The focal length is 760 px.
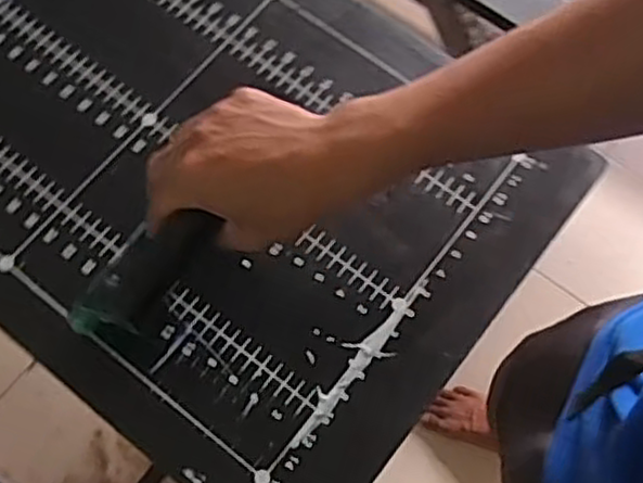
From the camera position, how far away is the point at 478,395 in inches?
55.31

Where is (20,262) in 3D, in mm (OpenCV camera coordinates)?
(-229, 16, 567)

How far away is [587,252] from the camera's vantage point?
60.38 inches

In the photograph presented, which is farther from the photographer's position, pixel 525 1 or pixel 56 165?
pixel 525 1

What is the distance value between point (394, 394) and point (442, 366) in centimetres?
4.3

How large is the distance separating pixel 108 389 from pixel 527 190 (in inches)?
14.04

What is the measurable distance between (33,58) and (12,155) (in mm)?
91

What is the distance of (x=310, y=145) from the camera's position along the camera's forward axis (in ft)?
1.373

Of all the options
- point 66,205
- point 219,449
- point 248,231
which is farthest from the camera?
point 66,205

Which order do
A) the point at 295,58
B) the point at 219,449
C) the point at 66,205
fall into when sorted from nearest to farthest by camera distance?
the point at 219,449 → the point at 66,205 → the point at 295,58

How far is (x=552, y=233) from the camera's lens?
60.5 centimetres

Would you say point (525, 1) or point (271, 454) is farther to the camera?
point (525, 1)

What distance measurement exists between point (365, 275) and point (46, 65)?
0.321 meters

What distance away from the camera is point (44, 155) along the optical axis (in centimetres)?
60.5

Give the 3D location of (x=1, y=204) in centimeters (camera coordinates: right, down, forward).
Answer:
(-25.0, -2.8, 58.4)

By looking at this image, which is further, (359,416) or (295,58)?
(295,58)

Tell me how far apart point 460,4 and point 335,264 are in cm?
27.6

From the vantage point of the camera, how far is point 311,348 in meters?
0.548

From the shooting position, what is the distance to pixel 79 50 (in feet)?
2.115

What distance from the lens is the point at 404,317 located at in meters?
0.561

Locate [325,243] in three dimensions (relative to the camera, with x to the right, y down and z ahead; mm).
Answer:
(3, 2, 580)

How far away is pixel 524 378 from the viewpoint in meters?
0.686

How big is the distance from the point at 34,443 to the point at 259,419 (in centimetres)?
101.0
